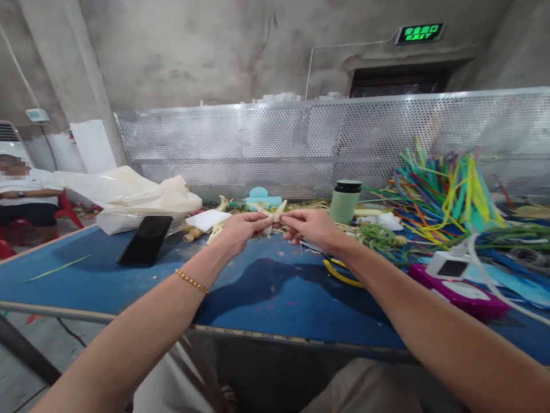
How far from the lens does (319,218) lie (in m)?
0.311

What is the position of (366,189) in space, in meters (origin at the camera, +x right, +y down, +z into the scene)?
(0.358, -0.089, 0.813)

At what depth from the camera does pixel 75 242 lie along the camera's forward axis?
0.388 metres

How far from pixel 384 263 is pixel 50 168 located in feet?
14.488

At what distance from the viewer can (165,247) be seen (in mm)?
402

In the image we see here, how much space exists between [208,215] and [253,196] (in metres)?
0.271

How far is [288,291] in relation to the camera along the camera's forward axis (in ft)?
1.003

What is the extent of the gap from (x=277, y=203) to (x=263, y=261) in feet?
1.268

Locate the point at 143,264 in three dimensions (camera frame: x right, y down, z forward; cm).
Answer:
(-27.5, 16.2, 32.6)

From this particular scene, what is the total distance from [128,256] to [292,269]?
0.355m

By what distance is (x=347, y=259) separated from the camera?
27.6 centimetres

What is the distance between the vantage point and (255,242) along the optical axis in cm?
46.3

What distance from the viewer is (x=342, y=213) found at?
590 mm

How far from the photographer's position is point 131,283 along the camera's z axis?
0.917 ft

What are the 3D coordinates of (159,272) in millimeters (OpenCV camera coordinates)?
(-226, 173, 312)

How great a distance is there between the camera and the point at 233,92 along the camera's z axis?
1909 millimetres
